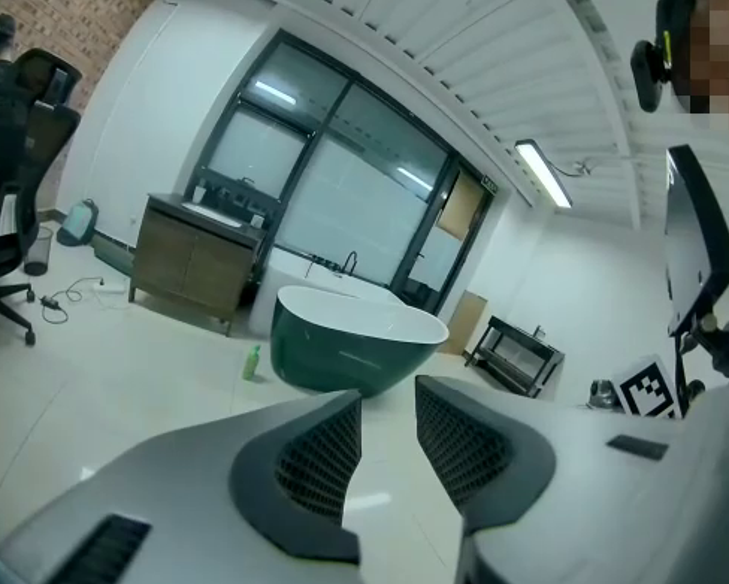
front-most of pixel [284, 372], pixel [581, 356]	Pixel [284, 372]
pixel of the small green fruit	Not in frame
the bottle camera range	1.24 meters
